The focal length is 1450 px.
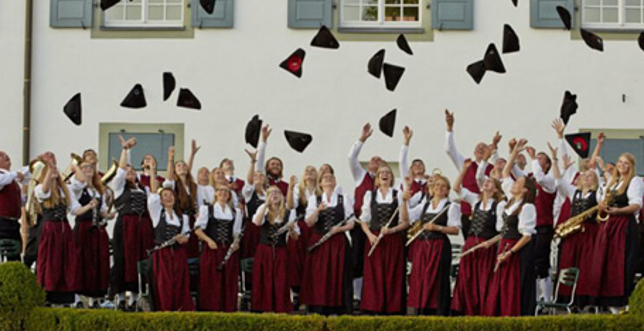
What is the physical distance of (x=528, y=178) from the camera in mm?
14584

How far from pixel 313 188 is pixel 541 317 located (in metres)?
3.53

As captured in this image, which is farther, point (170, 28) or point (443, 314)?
point (170, 28)

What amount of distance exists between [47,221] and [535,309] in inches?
201

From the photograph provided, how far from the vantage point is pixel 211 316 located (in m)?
12.9

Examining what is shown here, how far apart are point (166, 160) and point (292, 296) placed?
16.0 ft

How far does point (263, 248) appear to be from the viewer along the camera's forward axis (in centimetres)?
1509

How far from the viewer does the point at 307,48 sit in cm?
1966

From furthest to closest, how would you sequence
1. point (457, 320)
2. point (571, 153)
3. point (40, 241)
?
point (571, 153) > point (40, 241) > point (457, 320)

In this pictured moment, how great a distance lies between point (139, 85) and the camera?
19457mm

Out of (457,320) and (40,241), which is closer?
(457,320)

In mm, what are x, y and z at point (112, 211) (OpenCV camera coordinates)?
(-2332, 512, 16179)

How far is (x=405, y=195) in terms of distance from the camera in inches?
571

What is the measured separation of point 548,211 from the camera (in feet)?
51.0

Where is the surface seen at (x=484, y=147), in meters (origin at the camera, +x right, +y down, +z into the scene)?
(1.78, -0.19, 15.82)

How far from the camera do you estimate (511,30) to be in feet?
63.4

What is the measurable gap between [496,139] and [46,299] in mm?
4862

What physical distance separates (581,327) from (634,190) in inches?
88.1

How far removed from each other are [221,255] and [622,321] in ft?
14.5

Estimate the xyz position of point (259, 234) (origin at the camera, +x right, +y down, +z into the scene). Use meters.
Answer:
(-0.67, 0.73, 15.50)

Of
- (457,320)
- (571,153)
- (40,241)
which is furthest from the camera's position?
(571,153)

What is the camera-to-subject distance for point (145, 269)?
14.8 m

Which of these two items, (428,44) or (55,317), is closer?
(55,317)
